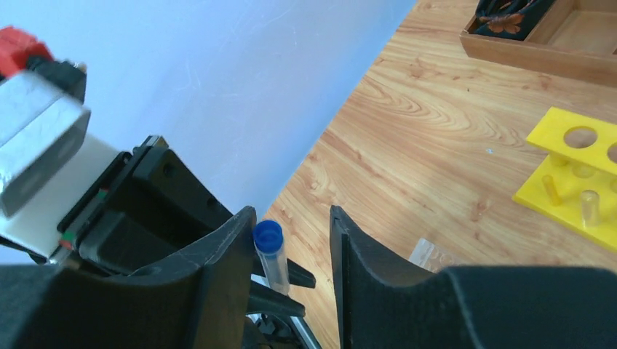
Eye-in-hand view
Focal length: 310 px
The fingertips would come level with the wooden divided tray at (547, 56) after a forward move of 0.26 meters.
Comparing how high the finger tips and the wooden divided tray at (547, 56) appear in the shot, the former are lower.
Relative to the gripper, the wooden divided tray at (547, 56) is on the right.
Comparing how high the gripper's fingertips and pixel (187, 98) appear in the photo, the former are lower.
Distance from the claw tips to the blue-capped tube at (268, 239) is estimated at 0.02 meters.
